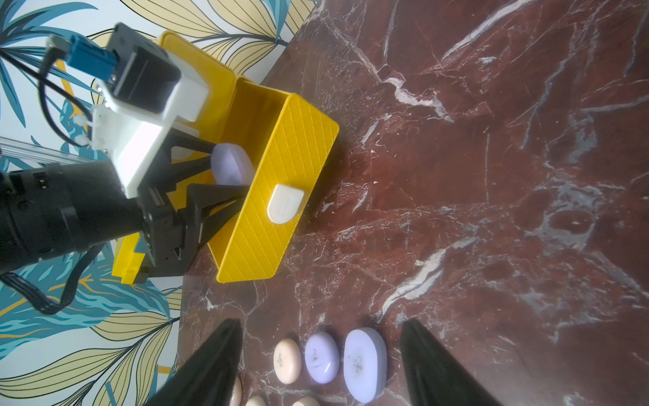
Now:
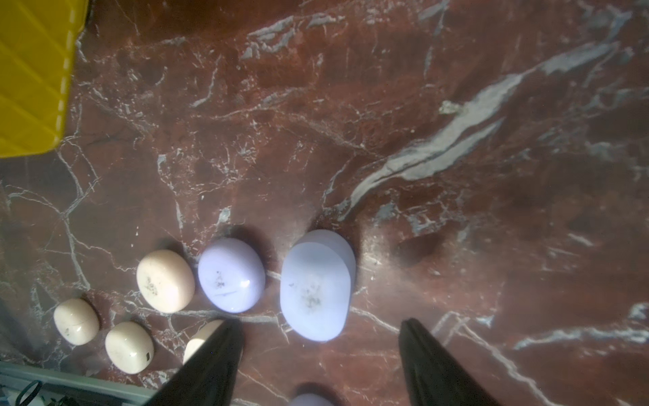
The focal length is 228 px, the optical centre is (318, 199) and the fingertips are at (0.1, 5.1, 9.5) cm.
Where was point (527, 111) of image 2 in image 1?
[452, 264]
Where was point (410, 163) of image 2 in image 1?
[407, 290]
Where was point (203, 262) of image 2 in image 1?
[308, 343]
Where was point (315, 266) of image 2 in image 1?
[359, 343]
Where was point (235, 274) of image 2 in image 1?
[323, 354]
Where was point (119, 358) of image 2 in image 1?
out of view
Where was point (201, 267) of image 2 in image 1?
[307, 347]
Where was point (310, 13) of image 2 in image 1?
[360, 225]
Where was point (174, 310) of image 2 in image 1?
[288, 382]
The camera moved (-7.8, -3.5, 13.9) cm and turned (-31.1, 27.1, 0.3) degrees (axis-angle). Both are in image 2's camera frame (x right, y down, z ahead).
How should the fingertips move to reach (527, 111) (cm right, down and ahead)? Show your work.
Same point in image 1: (452, 264)
Lens distortion: small
Corrected for the turn = (452, 264) rotated by (31.1, -27.1, -0.3) degrees = (329, 134)
Disparity in x = 329 - 527 = -198 px
Pixels from centre = 329 - 318 = 11 px
Depth = (focal length · move right - pixels from centre · move ahead) / disparity = (228 · (-7.8) - 11 · 13.9) / (-198) = (-1778.4 - 152.9) / (-198) = -1931.3 / (-198) = 9.8 cm
Right of the camera ≈ 8.9 cm
Down from the camera ≈ -3.5 cm
Offset = (right, down, depth) - fingertips = (8.9, -3.5, 9.8) - (0.1, 5.1, 9.5) = (8.8, -8.6, 0.3) cm
Between the fingers? no
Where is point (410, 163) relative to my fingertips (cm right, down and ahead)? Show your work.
Same point in image 1: (407, 290)
Lens distortion: small
Corrected for the turn = (407, 290) rotated by (31.1, -27.1, -0.3) degrees = (291, 158)
Disparity in x = 291 - 410 = -119 px
Pixels from centre = 291 - 318 = -27 px
Depth = (focal length · move right - pixels from centre · move ahead) / disparity = (228 · (-7.8) - (-27) · 13.9) / (-119) = (-1778.4 - (-375.3)) / (-119) = -1403.1 / (-119) = 11.8 cm
Right of the camera ≈ 4.8 cm
Down from the camera ≈ -1.7 cm
Offset = (right, down, depth) - fingertips = (4.8, -1.7, 11.8) - (0.1, 5.1, 9.5) = (4.7, -6.8, 2.3) cm
Between the fingers? no
